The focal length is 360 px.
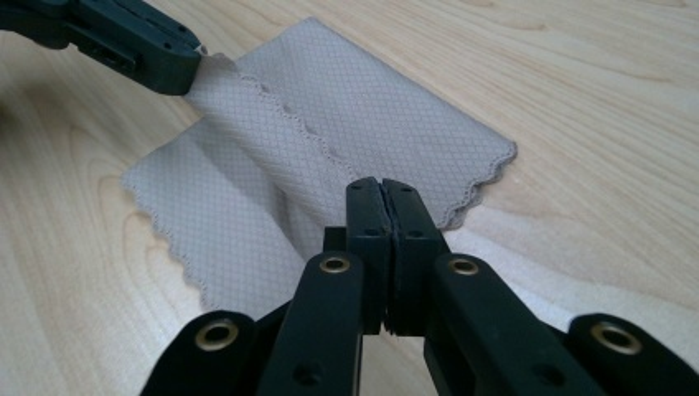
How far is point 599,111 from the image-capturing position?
0.164 metres

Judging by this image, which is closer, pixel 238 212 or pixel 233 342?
pixel 233 342

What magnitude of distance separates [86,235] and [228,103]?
0.289 ft

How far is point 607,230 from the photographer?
13.5cm

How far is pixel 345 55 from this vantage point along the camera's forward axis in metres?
0.186

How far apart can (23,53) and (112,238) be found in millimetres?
171

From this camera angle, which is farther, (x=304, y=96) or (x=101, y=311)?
(x=304, y=96)

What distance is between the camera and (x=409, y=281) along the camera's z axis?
7.4 centimetres

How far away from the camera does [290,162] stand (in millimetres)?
117

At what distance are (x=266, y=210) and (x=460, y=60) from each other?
0.128 metres

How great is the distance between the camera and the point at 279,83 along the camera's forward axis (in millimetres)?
182

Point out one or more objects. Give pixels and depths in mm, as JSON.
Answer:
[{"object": "cloth", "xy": [388, 106], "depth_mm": 170}]

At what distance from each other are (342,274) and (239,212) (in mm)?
100

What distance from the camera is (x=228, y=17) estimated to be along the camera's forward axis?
0.229 meters

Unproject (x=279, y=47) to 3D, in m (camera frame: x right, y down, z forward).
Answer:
(-0.038, -0.082, 0.194)

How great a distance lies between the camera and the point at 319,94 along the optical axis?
0.178 metres

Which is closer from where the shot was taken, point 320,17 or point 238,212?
point 238,212

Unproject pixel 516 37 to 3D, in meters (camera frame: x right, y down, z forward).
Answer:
(0.092, -0.088, 0.194)
